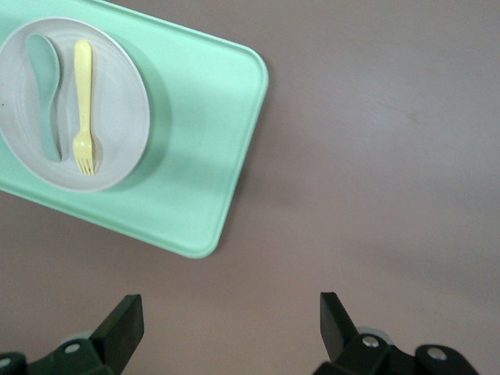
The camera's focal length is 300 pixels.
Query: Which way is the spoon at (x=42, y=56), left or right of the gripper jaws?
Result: left
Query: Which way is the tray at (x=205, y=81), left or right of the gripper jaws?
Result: left
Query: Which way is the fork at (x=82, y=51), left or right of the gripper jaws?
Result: left
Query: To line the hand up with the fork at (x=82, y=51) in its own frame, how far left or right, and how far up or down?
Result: To line the gripper up with the fork at (x=82, y=51) in its own frame, it should move 17.7 centimetres to the left and 19.3 centimetres up.
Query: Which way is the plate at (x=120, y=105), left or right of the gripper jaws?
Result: left
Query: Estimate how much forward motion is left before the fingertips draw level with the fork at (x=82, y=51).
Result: Something like 19.7 centimetres.
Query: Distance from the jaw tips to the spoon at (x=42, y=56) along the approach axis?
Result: Estimated 19.8 centimetres.
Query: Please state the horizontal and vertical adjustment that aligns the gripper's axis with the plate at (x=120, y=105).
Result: You'd move 14.5 centimetres to the left and 13.6 centimetres up.
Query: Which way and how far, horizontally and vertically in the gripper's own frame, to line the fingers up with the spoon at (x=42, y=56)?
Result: To line the gripper up with the spoon at (x=42, y=56) in its own frame, it should move 22.3 centimetres to the left and 18.7 centimetres up.
